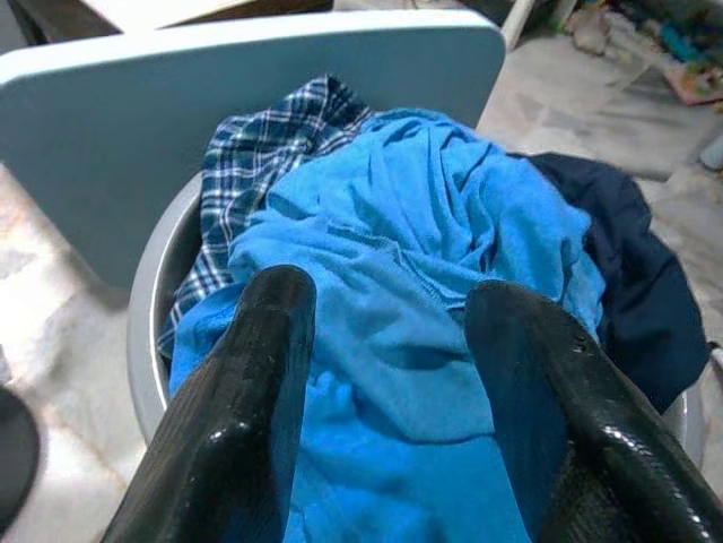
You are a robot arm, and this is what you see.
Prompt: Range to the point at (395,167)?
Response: ~9.6 inches

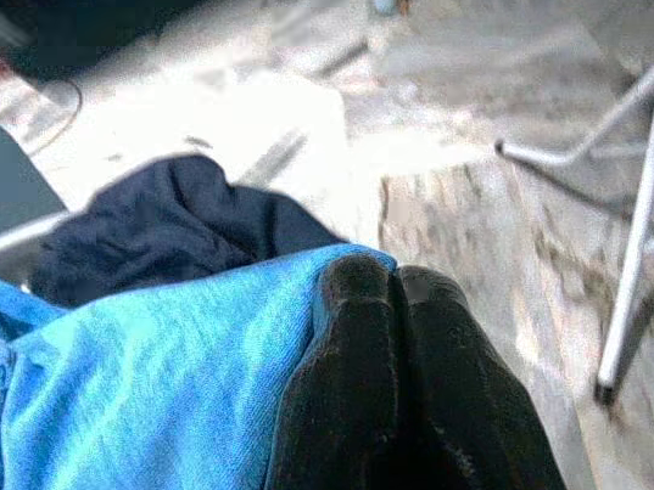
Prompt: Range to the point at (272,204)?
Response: ~11.6 inches

